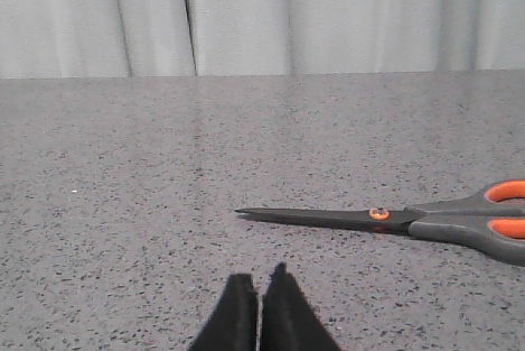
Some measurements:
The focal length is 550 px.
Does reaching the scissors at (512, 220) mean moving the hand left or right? right
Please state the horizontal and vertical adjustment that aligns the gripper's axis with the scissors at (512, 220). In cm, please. 13.5 to the right, 6.2 down
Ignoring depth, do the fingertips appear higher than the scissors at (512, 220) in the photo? no
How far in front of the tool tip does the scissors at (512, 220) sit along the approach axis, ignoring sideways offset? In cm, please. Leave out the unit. 16.3
